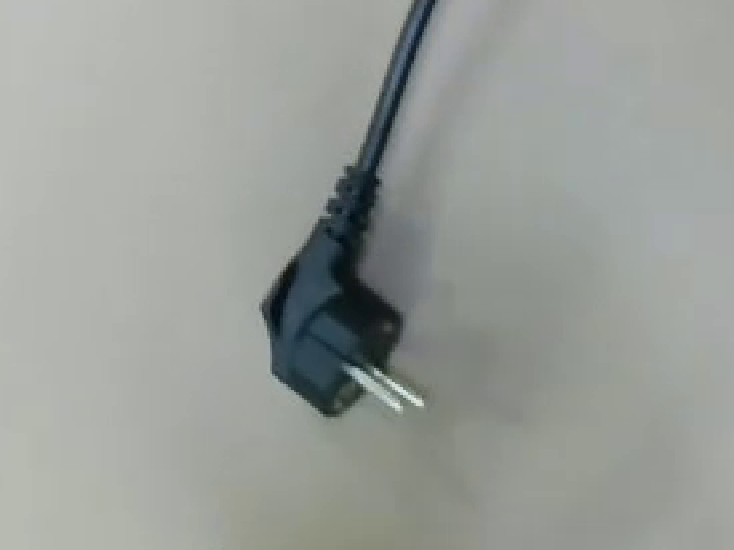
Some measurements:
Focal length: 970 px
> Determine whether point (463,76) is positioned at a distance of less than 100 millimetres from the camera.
no
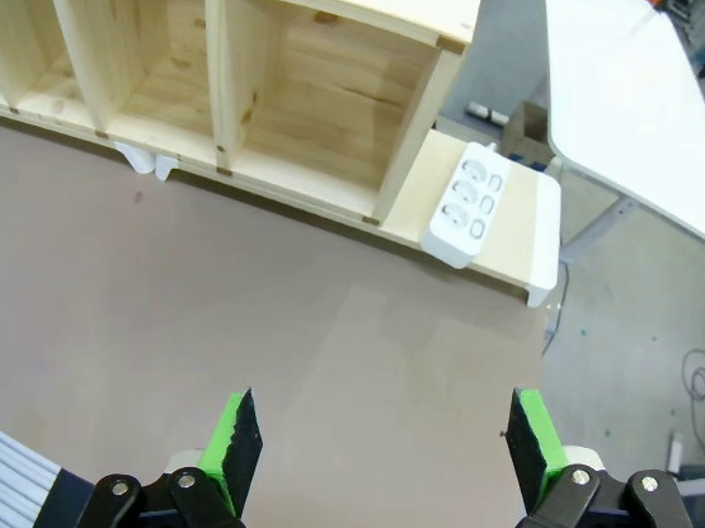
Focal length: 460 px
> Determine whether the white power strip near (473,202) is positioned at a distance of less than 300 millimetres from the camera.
no
